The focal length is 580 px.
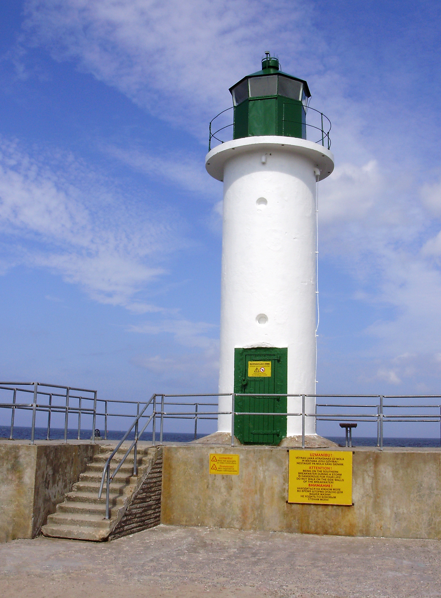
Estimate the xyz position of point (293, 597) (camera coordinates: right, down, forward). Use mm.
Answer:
(796, 3266, 6292)

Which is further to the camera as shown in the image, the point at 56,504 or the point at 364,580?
the point at 56,504

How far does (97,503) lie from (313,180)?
8.68m

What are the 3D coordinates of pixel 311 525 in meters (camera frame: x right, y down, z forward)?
(1.54, 3.85, 9.81)

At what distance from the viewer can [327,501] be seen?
9.79 m

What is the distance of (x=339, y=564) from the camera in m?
7.74

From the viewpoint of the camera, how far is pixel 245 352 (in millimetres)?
12728

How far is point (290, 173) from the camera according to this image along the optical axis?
13326 mm

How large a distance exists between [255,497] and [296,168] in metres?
7.38

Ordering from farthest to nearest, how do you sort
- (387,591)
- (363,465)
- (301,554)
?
1. (363,465)
2. (301,554)
3. (387,591)

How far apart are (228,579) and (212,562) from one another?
2.80 feet

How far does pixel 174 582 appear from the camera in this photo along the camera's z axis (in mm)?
6750

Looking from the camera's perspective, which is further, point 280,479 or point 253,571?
point 280,479

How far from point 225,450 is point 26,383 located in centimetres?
364

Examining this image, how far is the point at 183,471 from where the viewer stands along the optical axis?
419 inches

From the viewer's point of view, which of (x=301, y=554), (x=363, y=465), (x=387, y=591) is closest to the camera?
(x=387, y=591)

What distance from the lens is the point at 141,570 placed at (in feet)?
23.8

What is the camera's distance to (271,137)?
1301cm

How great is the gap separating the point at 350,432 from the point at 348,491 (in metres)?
2.63

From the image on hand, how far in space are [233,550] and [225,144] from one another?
8.81 metres

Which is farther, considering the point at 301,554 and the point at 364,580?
the point at 301,554

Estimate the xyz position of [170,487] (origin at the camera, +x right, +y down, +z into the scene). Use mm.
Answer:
(-907, 3442, 10583)

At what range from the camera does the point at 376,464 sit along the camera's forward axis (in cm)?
981
